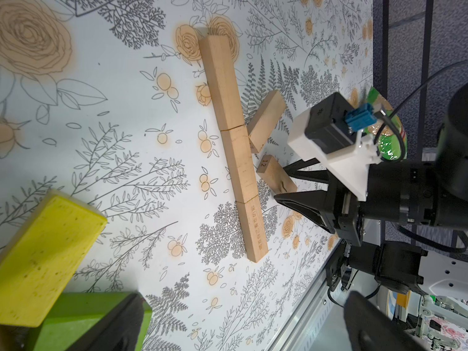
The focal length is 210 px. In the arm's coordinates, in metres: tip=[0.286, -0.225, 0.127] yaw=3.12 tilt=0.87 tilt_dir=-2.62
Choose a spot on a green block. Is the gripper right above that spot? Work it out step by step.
Green block: pixel (77, 310)
Where the gripper would land: (147, 244)
Error right in the picture: about -0.049 m
Error up in the picture: about -0.021 m
Picture right, in the arm's axes = (cos(yaw), sin(yaw)) = (cos(3.12), sin(3.12)) = (-1.000, 0.022)
Picture up, in the arm's axes = (-sin(yaw), cos(yaw)) = (-0.022, -1.000)
Move = error right * picture right + error up * picture up = -0.049 * (-1.000, 0.022) + (-0.021) * (-0.022, -1.000) = (0.049, 0.020) m
New position = tip + move = (0.286, -0.225) + (0.049, 0.020) = (0.335, -0.205) m
Length of the move = sqrt(0.049^2 + 0.020^2) = 0.053 m
Lined up (within 0.02 m)? 0.053 >= 0.02, so no
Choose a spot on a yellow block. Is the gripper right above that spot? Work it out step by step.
Yellow block: pixel (13, 298)
Where the gripper would land: (147, 244)
Error right in the picture: about -0.073 m
Error up in the picture: about -0.001 m
Picture right, in the arm's axes = (cos(yaw), sin(yaw)) = (cos(3.12), sin(3.12)) = (-1.000, 0.022)
Picture up, in the arm's axes = (-sin(yaw), cos(yaw)) = (-0.022, -1.000)
Move = error right * picture right + error up * picture up = -0.073 * (-1.000, 0.022) + (-0.001) * (-0.022, -1.000) = (0.073, -0.001) m
New position = tip + move = (0.286, -0.225) + (0.073, -0.001) = (0.359, -0.226) m
Length of the move = sqrt(0.073^2 + (-0.001)^2) = 0.073 m
Lined up (within 0.02 m)? 0.073 >= 0.02, so no
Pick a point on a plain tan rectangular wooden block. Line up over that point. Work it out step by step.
Plain tan rectangular wooden block: pixel (271, 110)
Where the gripper would land: (147, 244)
Error right in the picture: about 0.136 m
Error up in the picture: about 0.122 m
Picture right, in the arm's axes = (cos(yaw), sin(yaw)) = (cos(3.12), sin(3.12)) = (-1.000, 0.022)
Picture up, in the arm's axes = (-sin(yaw), cos(yaw)) = (-0.022, -1.000)
Move = error right * picture right + error up * picture up = 0.136 * (-1.000, 0.022) + 0.122 * (-0.022, -1.000) = (-0.139, -0.119) m
New position = tip + move = (0.286, -0.225) + (-0.139, -0.119) = (0.147, -0.344) m
Length of the move = sqrt((-0.139)^2 + (-0.119)^2) = 0.183 m
Lined up before the move (within 0.02 m)? 0.183 >= 0.02, so no
